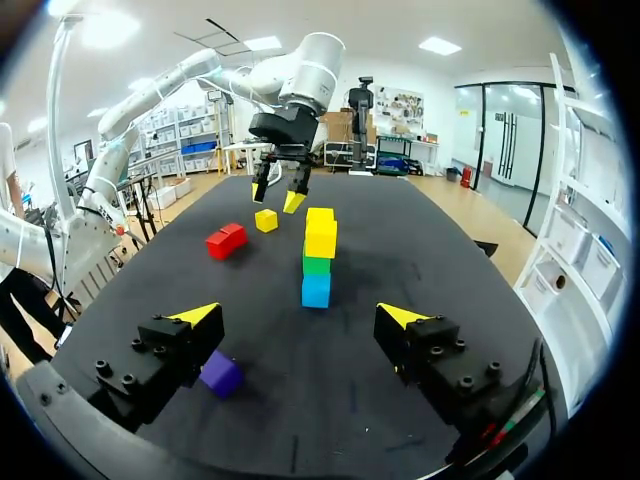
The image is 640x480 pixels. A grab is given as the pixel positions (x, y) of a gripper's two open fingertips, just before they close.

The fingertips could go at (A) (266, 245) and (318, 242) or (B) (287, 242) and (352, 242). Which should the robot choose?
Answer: B

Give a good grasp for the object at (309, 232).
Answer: [[297, 242], [342, 242]]

